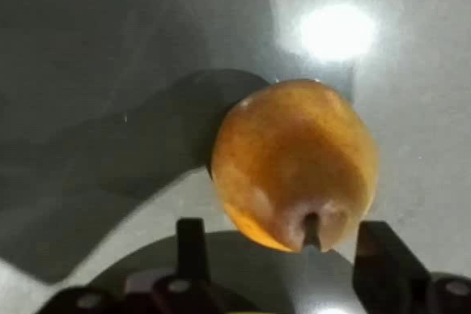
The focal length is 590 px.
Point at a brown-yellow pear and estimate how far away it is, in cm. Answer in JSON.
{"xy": [295, 149], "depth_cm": 19.5}
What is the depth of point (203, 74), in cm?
25.1
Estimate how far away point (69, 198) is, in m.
0.249
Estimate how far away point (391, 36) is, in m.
0.271
